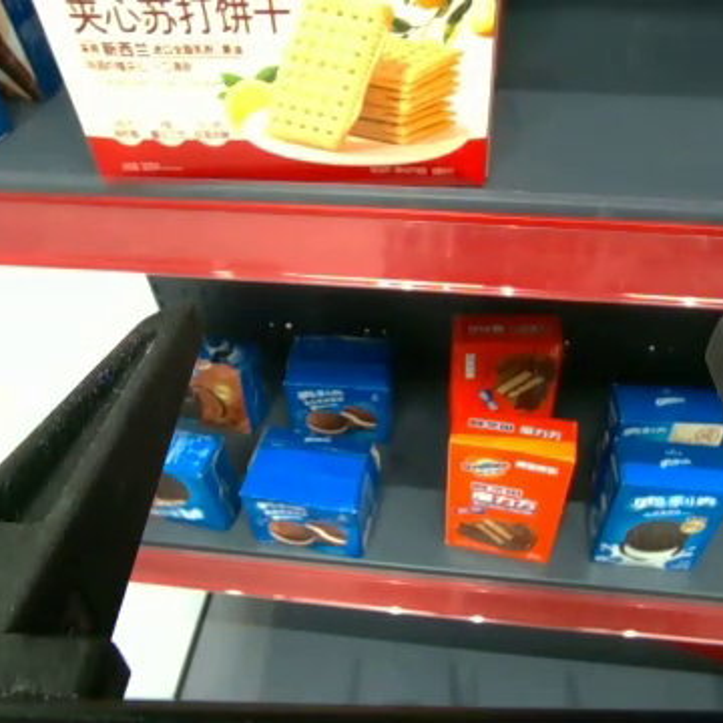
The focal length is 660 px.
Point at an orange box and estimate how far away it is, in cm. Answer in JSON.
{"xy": [511, 458], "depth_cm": 61.9}
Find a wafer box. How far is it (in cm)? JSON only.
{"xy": [270, 89], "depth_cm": 31.1}
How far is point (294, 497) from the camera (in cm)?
64.4
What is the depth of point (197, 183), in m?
0.344
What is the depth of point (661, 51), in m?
0.447
